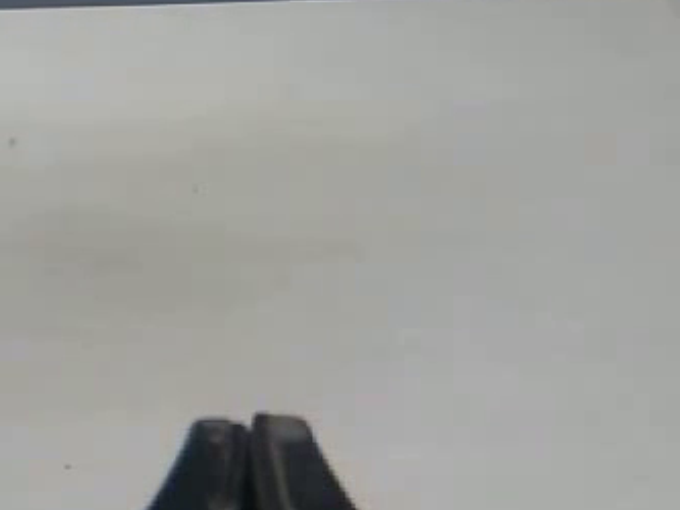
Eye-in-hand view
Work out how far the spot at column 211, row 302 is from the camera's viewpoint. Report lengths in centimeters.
41.7 centimeters
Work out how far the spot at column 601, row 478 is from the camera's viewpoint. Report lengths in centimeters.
35.5 centimeters
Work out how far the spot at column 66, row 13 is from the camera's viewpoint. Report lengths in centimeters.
64.9 centimeters
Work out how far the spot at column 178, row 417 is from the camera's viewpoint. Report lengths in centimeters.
36.4 centimeters
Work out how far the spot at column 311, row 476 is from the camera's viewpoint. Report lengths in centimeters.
10.1 centimeters
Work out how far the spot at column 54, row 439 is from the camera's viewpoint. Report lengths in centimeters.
35.1 centimeters
